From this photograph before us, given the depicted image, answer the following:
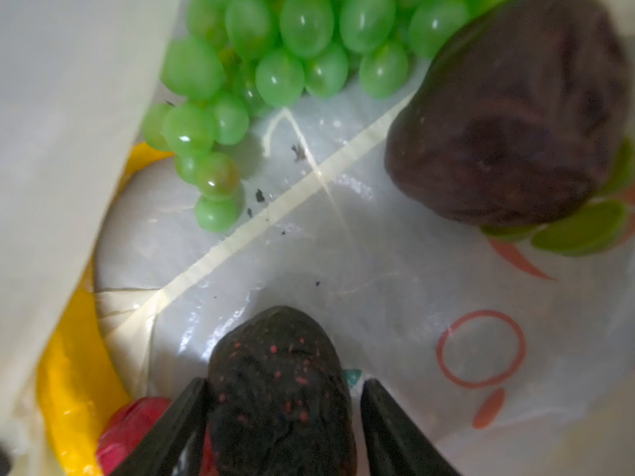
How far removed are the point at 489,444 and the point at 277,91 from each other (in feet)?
0.531

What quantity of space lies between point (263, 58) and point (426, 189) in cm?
7.1

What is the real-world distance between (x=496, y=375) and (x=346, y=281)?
71 millimetres

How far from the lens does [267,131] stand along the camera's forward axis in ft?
0.408

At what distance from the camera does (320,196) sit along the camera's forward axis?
4.87 inches

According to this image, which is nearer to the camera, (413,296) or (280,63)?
(280,63)

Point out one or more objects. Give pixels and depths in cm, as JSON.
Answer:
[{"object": "dark maroon fruit", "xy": [510, 111], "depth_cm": 6.7}, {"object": "banana", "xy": [73, 371], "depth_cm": 10.6}, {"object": "dark speckled fruit", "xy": [275, 342], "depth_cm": 8.7}]

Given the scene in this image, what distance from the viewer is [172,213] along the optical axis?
0.129 m

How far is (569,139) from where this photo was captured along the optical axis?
6.9cm

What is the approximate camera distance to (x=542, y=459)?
12.2cm

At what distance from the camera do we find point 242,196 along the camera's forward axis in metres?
0.125

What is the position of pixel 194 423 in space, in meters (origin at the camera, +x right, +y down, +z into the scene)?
(-0.037, 0.052, 0.075)

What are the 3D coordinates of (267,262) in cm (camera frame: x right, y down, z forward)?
(-2.5, 1.1, 12.6)

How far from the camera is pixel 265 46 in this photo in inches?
3.67

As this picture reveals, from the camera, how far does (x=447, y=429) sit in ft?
0.406

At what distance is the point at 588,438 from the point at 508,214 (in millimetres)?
105

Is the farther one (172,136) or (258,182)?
(258,182)
